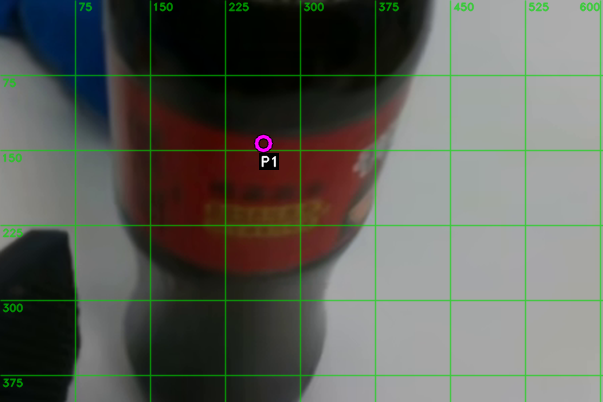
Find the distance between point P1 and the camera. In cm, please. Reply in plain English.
Looks like 14.0 centimeters.

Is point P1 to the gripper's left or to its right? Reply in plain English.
The answer is left.

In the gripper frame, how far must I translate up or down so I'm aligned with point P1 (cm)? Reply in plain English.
Should be 1.3 centimeters up.

